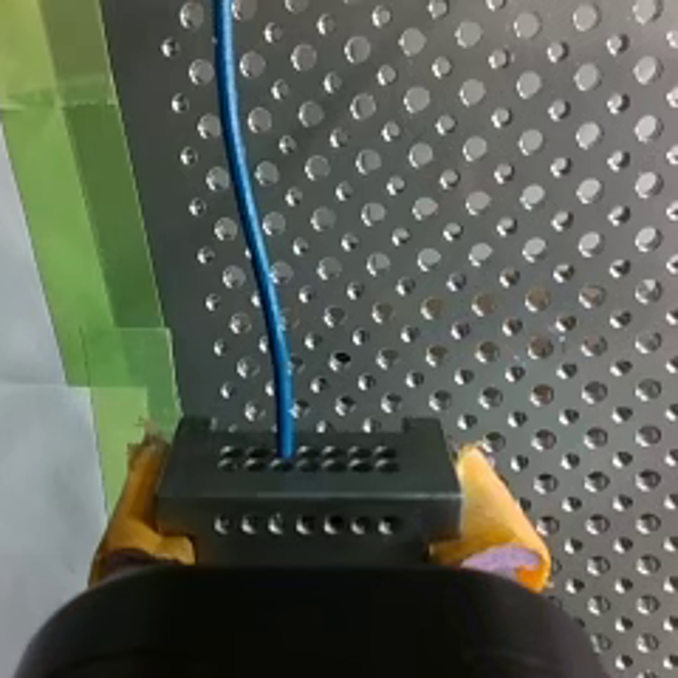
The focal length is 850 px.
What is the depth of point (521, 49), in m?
0.30
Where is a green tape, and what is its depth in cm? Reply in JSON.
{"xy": [43, 35], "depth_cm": 32.8}
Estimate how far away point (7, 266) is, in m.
0.36
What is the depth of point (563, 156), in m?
0.31
